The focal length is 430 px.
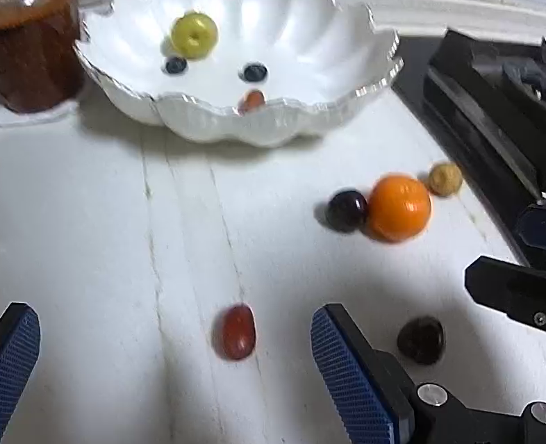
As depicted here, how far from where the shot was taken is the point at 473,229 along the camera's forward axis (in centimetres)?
30.1

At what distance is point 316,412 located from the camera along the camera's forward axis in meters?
0.207

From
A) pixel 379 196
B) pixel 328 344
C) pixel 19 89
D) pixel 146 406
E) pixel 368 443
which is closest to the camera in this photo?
pixel 368 443

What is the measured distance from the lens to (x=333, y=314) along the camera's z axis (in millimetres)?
114

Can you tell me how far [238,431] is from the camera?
196 mm

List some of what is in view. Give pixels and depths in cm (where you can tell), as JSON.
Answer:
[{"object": "dark fruit", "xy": [421, 338], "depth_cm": 21.8}, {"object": "red grape tomato", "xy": [235, 331], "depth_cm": 21.6}, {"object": "white scalloped bowl", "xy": [346, 85]}, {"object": "green fruit", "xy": [194, 34], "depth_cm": 37.9}]

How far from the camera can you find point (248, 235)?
0.913 feet

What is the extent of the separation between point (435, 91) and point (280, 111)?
244 millimetres

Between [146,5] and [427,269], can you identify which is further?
[146,5]

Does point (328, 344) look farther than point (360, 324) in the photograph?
No

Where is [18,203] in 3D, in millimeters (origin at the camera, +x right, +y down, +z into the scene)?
(-185, -12, 273)

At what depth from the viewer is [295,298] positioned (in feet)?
0.822

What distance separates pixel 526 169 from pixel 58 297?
378 mm

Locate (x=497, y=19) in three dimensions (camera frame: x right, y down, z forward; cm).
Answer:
(38.9, -31.4, 57.8)

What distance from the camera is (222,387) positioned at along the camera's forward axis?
0.690 feet

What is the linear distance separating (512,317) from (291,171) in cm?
21.4

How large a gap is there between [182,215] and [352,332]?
19.8cm

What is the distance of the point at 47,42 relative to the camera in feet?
0.971
